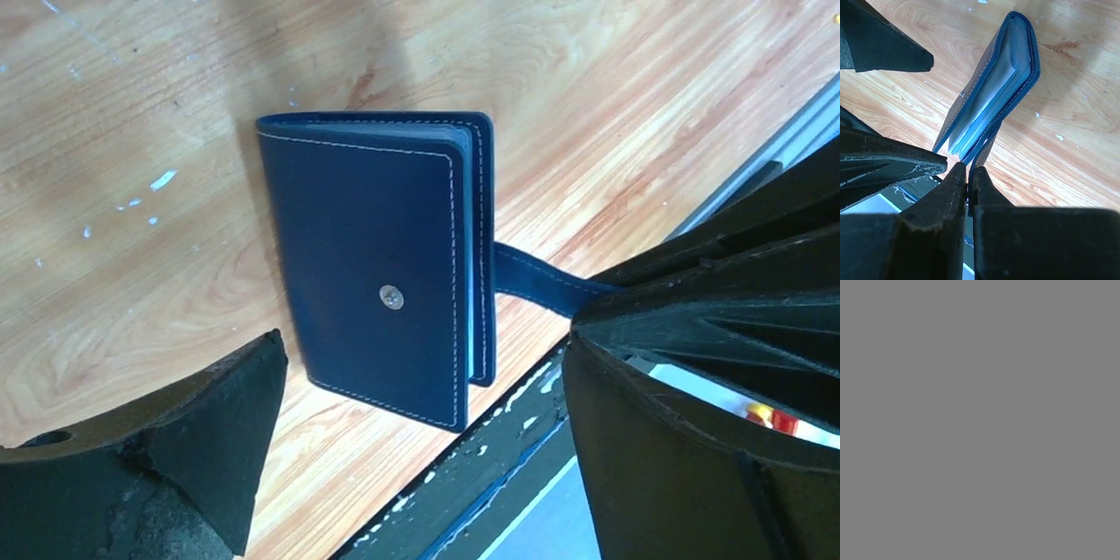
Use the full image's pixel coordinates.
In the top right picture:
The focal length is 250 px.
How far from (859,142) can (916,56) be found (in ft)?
0.315

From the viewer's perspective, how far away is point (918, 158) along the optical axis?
0.127 meters

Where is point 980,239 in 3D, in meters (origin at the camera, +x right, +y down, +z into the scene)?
(0.000, 0.013, 0.031)

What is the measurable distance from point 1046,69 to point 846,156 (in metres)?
0.151

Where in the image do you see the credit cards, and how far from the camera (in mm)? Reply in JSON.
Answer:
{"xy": [990, 90], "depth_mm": 150}

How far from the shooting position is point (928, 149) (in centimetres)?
31.3

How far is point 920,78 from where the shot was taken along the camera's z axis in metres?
0.268

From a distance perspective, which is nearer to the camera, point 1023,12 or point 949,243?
point 949,243

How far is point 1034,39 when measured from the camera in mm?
167

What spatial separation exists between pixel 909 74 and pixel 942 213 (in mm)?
228

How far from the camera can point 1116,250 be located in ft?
0.100

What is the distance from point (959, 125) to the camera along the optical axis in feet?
0.561

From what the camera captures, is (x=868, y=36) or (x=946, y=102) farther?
(x=946, y=102)

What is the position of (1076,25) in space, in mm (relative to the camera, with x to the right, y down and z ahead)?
(65, -77, 166)

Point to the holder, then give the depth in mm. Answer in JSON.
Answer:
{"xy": [1022, 55], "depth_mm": 144}

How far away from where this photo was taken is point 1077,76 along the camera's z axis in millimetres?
180

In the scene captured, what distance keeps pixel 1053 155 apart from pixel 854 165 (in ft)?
0.525

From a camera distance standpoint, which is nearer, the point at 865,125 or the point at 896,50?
the point at 896,50

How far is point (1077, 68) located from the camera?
0.177 m
